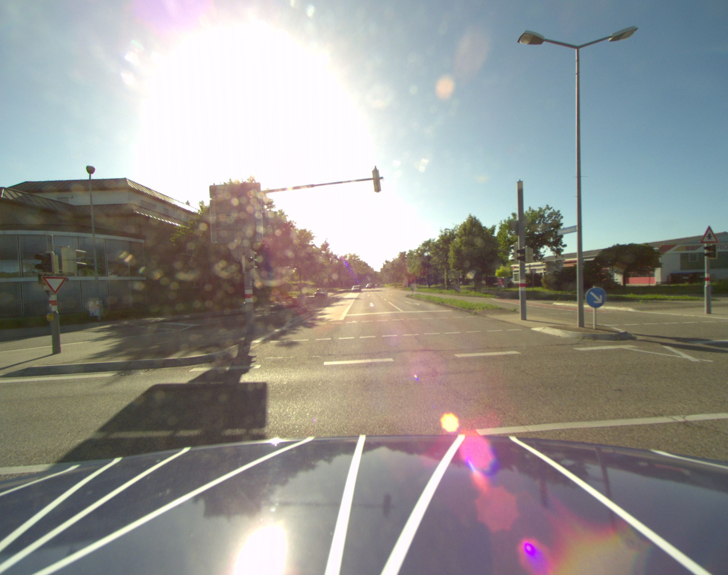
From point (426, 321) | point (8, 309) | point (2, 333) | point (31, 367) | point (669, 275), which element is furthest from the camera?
point (669, 275)

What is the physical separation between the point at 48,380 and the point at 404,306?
714 inches

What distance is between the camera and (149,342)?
10307 mm

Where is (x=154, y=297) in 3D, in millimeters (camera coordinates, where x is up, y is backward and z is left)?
(-1008, -27381, 19684)

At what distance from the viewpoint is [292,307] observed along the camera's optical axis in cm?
2682

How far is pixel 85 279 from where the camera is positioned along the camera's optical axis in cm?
2167

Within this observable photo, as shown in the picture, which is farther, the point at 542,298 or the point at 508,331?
the point at 542,298

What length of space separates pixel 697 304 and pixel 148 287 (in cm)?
4065

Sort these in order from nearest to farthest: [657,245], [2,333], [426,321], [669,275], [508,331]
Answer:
[508,331] → [426,321] → [2,333] → [669,275] → [657,245]

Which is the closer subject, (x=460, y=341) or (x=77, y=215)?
(x=460, y=341)

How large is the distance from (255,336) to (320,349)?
3.83 meters

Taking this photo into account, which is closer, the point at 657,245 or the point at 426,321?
the point at 426,321

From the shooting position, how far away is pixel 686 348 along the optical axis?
7112 mm

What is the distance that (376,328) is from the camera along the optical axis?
39.7 feet

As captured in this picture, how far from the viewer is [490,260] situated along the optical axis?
34.4 m

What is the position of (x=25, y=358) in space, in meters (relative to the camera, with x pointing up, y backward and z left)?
(-2.06, -8.43, 9.81)

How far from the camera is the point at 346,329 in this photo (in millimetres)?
11971

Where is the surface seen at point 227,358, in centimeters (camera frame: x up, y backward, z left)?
(-176, -725, 338)

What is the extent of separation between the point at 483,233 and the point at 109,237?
36498mm

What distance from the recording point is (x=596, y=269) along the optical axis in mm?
30685

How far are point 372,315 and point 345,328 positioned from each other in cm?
428

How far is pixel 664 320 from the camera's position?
11676mm

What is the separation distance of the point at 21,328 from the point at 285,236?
703 inches
